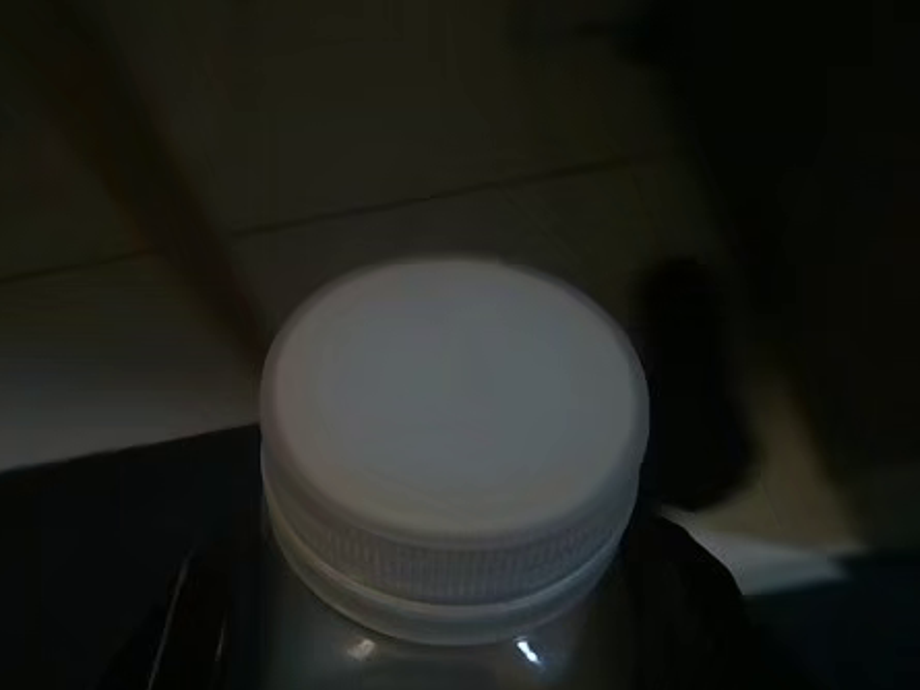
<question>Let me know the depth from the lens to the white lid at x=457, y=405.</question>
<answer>around 7.6 centimetres</answer>
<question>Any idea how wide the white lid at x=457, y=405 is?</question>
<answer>around 3.4 centimetres</answer>
